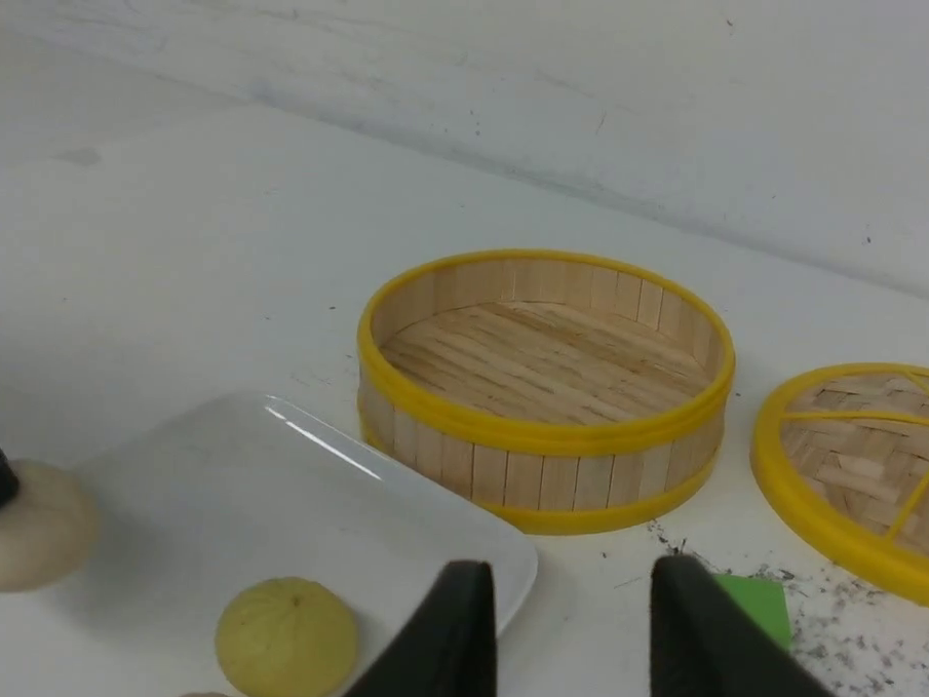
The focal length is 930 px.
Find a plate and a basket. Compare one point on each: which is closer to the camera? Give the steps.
Plate: at (248, 496), depth: about 49.0 cm
Basket: at (549, 357), depth: about 59.1 cm
Compare the depths: 49.0 < 59.1
Answer: plate
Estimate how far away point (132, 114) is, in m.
1.061
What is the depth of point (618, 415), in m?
0.537
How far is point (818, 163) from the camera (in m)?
0.788
